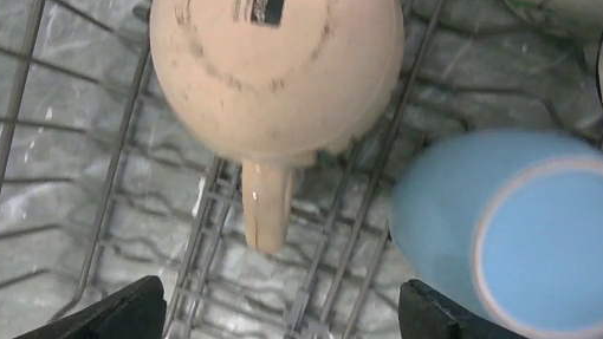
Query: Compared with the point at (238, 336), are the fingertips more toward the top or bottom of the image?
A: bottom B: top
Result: B
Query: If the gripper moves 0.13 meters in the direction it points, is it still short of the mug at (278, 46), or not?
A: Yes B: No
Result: B
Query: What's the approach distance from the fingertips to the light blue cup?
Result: 0.007 meters.
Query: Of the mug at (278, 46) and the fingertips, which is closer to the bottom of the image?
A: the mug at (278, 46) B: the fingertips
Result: B
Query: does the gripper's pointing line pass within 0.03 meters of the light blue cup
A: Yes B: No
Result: B
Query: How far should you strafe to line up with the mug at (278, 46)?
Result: 0.004 meters left.
